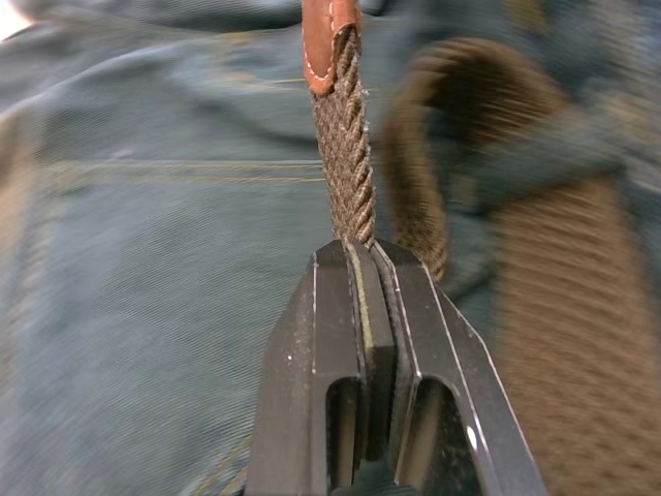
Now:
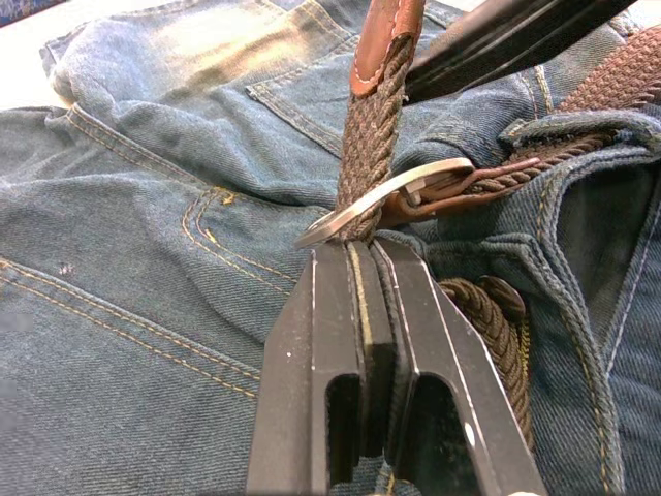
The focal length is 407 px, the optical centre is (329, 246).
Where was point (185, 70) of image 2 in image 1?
out of view
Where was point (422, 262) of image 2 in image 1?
on the gripper
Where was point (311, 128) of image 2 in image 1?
out of view
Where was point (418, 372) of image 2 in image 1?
on the gripper
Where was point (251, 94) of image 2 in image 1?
out of view
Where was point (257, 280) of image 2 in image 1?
[303, 87]
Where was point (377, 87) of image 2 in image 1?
moved
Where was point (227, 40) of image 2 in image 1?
out of view
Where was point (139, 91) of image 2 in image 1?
out of view
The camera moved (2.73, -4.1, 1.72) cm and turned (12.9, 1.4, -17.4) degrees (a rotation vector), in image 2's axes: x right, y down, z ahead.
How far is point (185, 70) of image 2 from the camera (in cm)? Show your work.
In image 1: out of view, so can't triangulate
Estimated depth ≈ 29.7 cm
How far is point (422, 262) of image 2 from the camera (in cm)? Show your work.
In image 1: it moves with the camera, so can't triangulate
Estimated depth ≈ 7.4 cm
